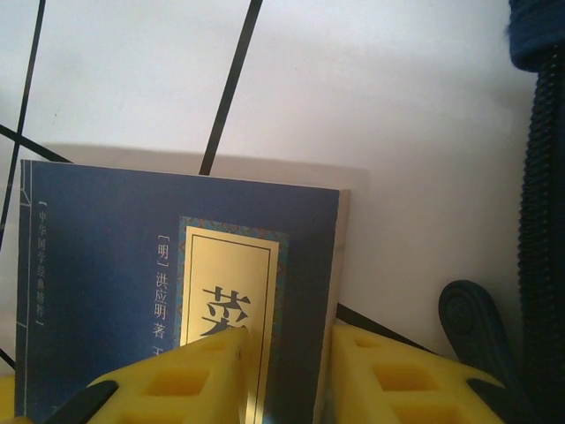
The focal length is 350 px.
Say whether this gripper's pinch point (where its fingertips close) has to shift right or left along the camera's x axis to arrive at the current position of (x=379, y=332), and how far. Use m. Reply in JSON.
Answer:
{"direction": "right", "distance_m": 0.023}

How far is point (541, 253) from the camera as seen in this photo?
6.8 centimetres

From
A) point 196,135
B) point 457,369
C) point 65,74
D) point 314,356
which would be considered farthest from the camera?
point 65,74

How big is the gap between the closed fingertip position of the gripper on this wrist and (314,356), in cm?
0.9

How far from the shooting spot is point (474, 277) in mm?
79

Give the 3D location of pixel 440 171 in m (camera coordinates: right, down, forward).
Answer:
(0.037, -0.010, 0.081)

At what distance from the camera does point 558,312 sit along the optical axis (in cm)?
6.6

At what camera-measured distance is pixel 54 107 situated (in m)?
0.138

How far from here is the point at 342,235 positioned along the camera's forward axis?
8.8cm

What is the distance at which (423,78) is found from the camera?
81mm

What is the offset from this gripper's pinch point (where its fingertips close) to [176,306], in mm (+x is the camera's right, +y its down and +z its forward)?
(-33, -8, 10)

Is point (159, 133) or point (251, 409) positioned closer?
point (251, 409)

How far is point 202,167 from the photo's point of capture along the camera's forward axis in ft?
0.358

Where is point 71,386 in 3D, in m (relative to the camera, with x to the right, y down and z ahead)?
(-0.078, 0.063, 0.127)

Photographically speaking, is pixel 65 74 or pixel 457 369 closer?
pixel 457 369

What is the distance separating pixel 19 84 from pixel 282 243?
0.142 m

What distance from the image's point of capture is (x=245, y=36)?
100 millimetres

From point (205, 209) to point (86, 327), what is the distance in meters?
0.067

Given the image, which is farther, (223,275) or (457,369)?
(223,275)

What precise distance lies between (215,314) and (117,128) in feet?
0.249

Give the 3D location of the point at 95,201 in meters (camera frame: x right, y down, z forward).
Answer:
(-0.063, -0.005, 0.116)

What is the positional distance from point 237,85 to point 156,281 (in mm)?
63

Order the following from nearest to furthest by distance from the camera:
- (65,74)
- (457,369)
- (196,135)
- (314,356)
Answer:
(457,369) < (314,356) < (196,135) < (65,74)

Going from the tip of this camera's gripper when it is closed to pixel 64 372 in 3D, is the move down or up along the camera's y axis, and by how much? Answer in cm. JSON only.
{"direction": "down", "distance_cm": 2.4}

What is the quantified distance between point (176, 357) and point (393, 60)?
3.31 inches

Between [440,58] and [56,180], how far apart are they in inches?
5.06

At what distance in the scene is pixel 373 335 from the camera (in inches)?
3.22
